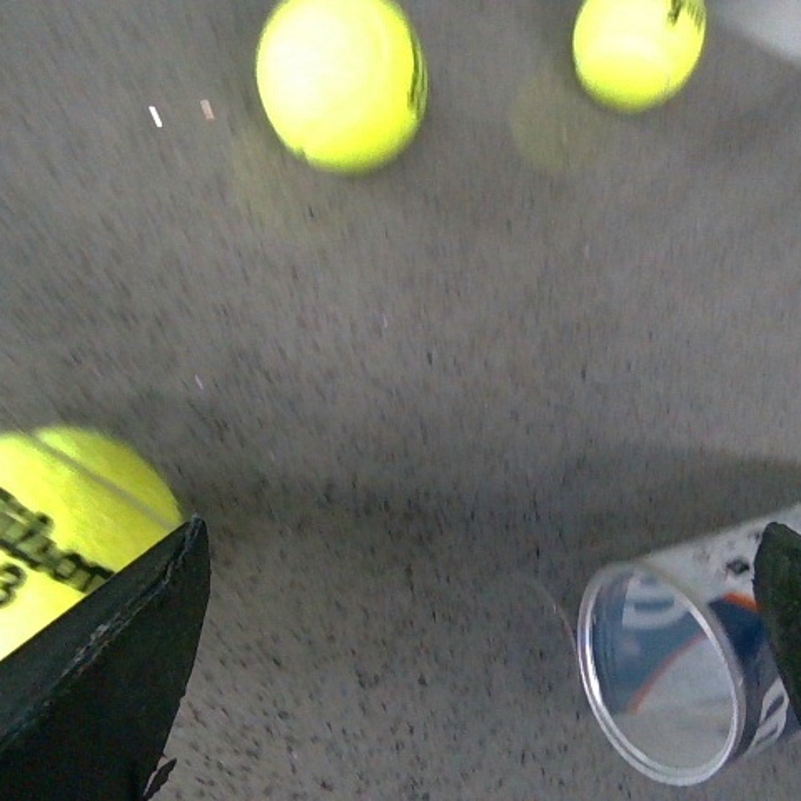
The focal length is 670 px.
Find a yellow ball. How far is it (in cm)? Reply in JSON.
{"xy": [636, 45], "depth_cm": 34.3}
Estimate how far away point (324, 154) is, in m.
0.267
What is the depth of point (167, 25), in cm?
28.0
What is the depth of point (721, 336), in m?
0.374
